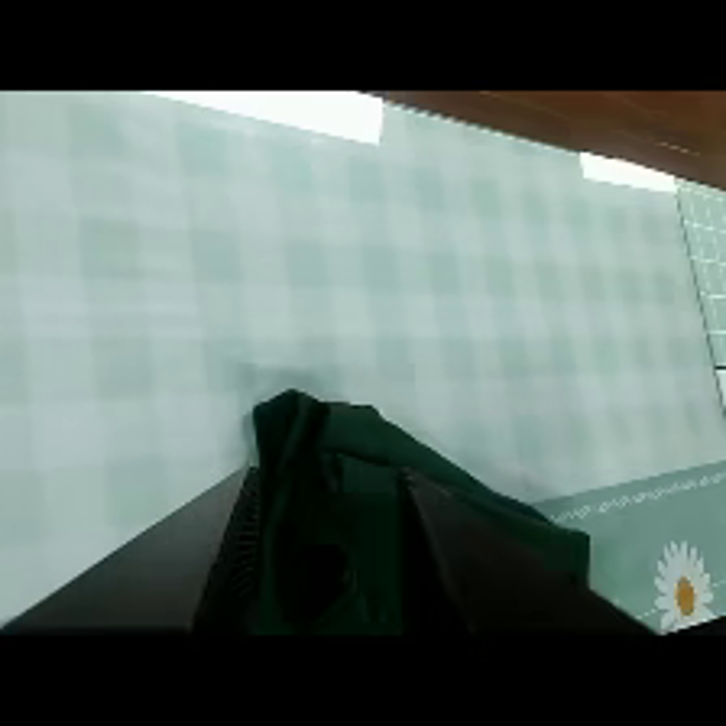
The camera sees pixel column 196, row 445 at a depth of 497 mm.
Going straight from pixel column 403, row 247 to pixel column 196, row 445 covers 256 mm.
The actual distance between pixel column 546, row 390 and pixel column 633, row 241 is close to 262 mm.
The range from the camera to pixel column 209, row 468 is 500 mm.
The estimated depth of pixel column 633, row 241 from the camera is 877 mm.
